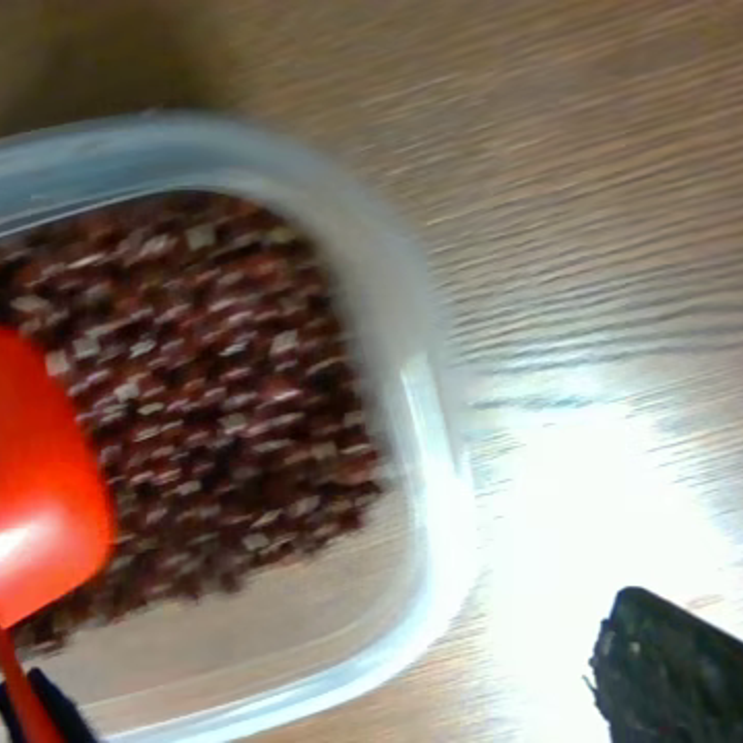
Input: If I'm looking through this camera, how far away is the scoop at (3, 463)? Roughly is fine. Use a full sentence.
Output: The distance from the camera to the scoop at (3, 463) is 0.12 meters.
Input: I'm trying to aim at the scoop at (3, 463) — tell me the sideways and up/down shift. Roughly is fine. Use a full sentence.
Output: The in-plane displacement between the gripper axis and the scoop at (3, 463) amounts to 0.05 meters to the left and 0.01 meters up.
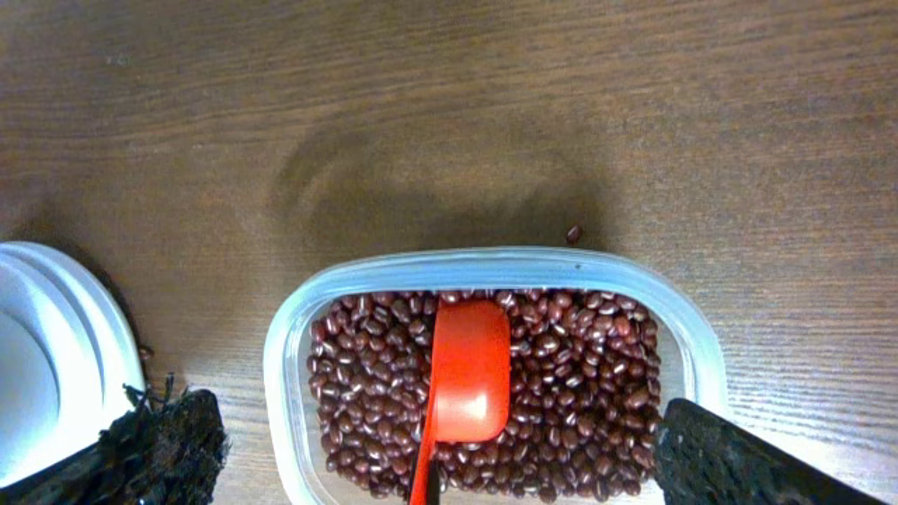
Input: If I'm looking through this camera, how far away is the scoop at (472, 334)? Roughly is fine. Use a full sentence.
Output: The distance from the camera to the scoop at (472, 334) is 0.16 meters.
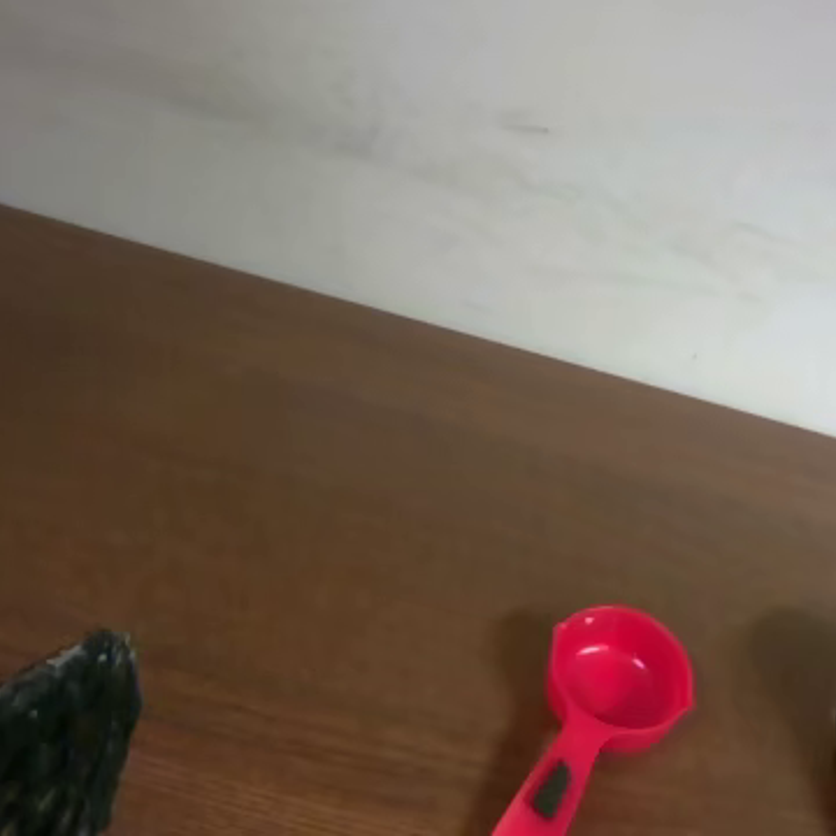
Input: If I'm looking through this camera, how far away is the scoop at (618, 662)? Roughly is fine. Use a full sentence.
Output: The distance from the camera to the scoop at (618, 662) is 0.32 meters.
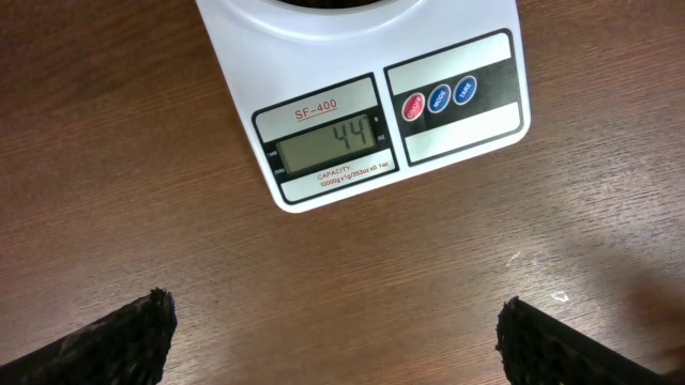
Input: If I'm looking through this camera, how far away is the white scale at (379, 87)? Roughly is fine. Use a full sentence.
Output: The distance from the camera to the white scale at (379, 87) is 0.18 meters.
